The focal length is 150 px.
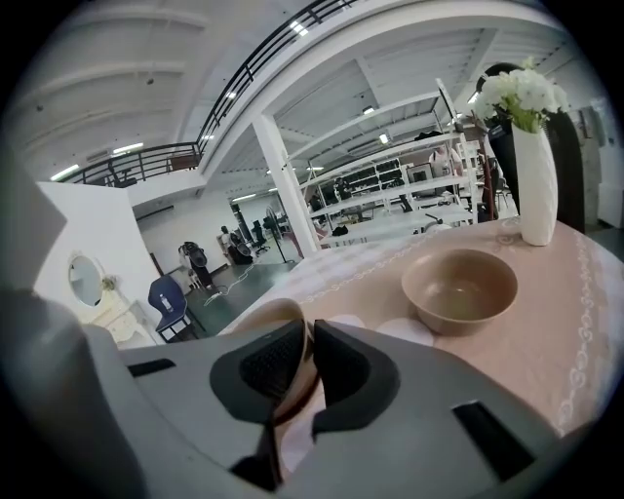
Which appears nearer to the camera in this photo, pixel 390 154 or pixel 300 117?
pixel 390 154

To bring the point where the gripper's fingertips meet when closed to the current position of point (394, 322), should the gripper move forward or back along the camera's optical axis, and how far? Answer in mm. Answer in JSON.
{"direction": "forward", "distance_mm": 39}

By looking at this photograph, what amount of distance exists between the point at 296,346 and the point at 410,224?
67.65 inches

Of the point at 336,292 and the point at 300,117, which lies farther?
the point at 300,117

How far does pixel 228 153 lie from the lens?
7.712 ft

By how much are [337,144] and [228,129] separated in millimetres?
1892

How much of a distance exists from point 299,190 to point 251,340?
207.3 cm

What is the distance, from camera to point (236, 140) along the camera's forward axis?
2.031 meters

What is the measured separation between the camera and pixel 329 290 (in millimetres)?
258

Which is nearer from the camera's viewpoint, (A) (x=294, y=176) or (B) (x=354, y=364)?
(B) (x=354, y=364)

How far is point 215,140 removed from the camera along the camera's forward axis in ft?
7.035

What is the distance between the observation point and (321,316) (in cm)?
20.3

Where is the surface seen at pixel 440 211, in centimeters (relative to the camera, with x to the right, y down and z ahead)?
(140.6, -38.2, 126.3)

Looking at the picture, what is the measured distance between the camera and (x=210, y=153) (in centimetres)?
239.7

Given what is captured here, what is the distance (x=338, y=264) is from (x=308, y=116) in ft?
10.850

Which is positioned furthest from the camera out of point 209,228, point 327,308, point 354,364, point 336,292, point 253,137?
point 209,228

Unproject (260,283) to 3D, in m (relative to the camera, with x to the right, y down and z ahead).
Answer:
(-0.911, 0.663, 2.590)

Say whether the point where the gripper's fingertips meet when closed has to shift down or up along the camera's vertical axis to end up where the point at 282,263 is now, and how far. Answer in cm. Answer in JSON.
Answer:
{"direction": "down", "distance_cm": 31.5}

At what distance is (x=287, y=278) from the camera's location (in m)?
0.378

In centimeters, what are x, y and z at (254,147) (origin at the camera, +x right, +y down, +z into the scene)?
(-121.1, -218.6, 275.3)

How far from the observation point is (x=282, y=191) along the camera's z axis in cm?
194.3

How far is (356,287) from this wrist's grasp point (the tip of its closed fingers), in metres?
0.155

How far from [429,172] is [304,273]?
2.174 metres

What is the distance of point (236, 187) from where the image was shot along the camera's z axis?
466.2 centimetres

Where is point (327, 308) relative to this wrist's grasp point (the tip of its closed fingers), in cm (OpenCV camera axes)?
(3.3, 4.2, 11.0)

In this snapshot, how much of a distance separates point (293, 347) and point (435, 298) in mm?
167

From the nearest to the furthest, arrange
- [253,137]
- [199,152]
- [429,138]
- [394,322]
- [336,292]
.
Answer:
[394,322]
[336,292]
[429,138]
[253,137]
[199,152]
